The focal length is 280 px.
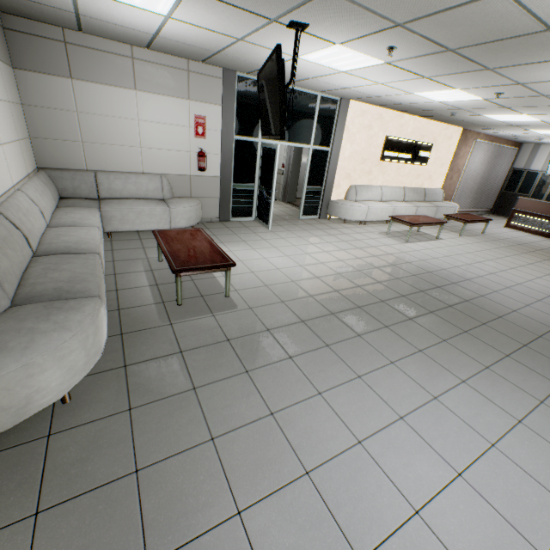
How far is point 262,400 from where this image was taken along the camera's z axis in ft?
7.75

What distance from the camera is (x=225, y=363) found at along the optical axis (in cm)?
271

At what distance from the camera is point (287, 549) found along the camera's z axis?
1.51 meters

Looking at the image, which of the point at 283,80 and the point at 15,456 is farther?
the point at 283,80

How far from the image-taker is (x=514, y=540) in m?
1.67

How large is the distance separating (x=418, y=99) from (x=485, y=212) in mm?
10566

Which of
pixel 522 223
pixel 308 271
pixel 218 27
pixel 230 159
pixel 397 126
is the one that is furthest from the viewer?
pixel 522 223

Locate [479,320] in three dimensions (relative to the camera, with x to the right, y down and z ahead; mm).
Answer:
(2999, 673, 4023)

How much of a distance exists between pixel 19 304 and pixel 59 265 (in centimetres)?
69

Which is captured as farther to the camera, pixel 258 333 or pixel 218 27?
pixel 218 27

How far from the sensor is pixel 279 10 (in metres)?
2.98

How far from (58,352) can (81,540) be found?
3.57ft

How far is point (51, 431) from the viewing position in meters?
1.93

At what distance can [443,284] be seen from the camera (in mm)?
5113

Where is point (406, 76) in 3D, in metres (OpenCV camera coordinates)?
(2.28, -3.45, 4.79)

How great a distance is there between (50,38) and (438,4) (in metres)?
5.66

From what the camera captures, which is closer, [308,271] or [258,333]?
[258,333]

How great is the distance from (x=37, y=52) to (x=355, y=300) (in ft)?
21.1

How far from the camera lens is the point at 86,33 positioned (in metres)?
4.57

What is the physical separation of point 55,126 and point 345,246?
6156mm

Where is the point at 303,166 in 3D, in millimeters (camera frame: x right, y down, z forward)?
(1186, -4478, 11328)

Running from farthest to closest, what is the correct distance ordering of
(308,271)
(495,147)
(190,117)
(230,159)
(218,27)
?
1. (495,147)
2. (230,159)
3. (190,117)
4. (308,271)
5. (218,27)

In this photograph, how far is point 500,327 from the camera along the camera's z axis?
391 centimetres
